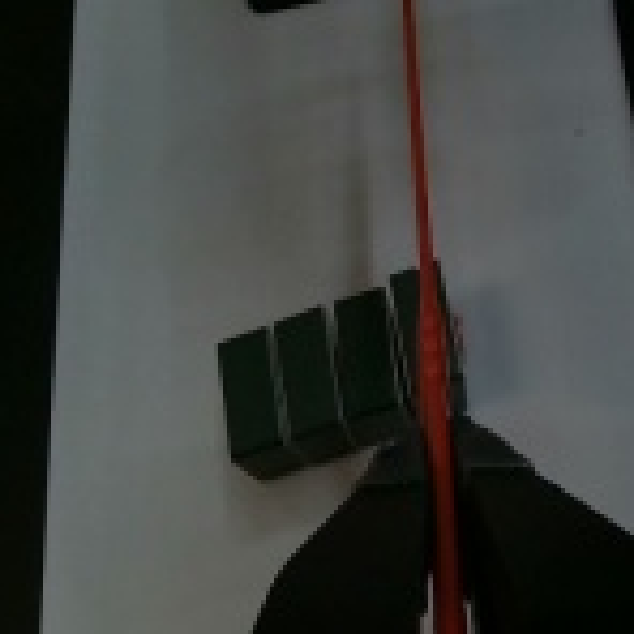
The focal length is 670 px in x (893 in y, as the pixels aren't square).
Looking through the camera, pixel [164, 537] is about 0.30 metres away.
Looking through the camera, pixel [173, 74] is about 0.37 metres away.
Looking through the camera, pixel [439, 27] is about 0.34 metres away.
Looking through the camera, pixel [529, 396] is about 0.28 metres away.
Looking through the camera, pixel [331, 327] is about 0.27 metres away.
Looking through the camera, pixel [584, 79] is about 0.31 metres away.
